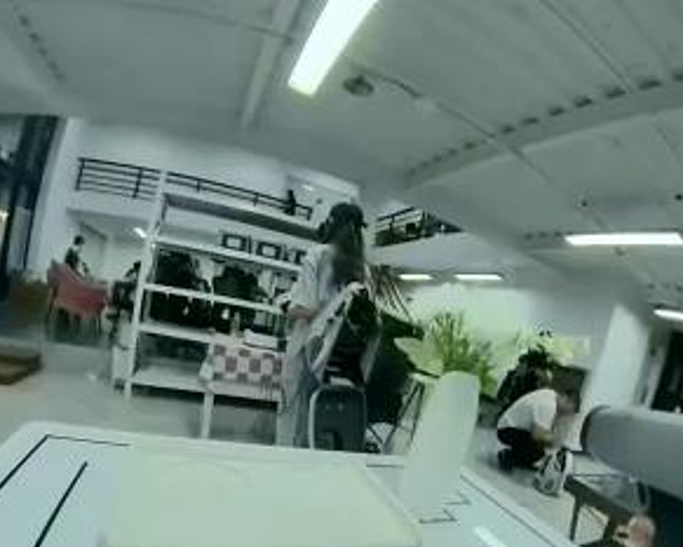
Going straight from the lid at (252, 508) to pixel (137, 97) covers 4.06 metres.
The distance between the camera and the lid at (252, 508) comes out to 0.22 metres.
Between pixel (247, 343) and pixel (456, 503), the more distant from the lens is pixel (247, 343).
In this image, the depth of pixel (463, 186) is roughly 3.91 metres.
The camera sees pixel (144, 116) at a depth of 3.29 metres.
Relative to the camera, pixel (137, 97) sits at a depth of 3.25 metres.
